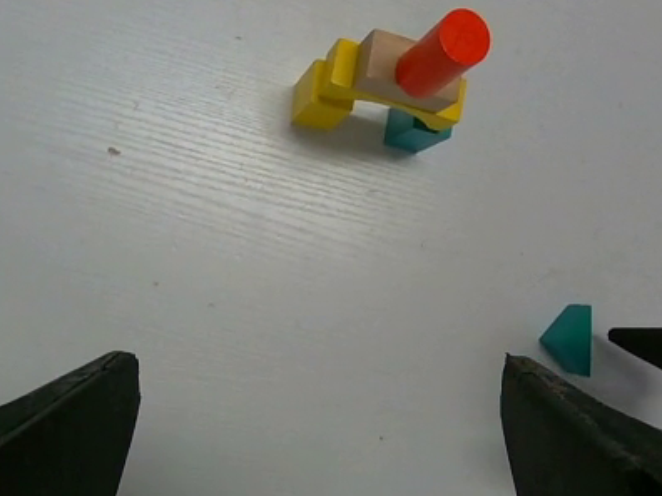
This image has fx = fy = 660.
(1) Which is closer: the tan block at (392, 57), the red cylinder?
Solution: red cylinder
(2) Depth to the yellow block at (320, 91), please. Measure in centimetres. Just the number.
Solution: 35.4
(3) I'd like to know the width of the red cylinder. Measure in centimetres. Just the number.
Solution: 2.1
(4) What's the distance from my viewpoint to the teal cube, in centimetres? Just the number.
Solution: 38.5
